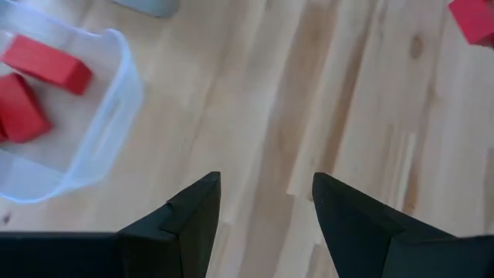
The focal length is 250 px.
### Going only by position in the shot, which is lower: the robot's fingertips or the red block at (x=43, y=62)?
The robot's fingertips.

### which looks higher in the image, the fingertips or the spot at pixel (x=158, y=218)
The fingertips.

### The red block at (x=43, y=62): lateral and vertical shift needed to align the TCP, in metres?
Left 0.20 metres, then up 0.05 metres.

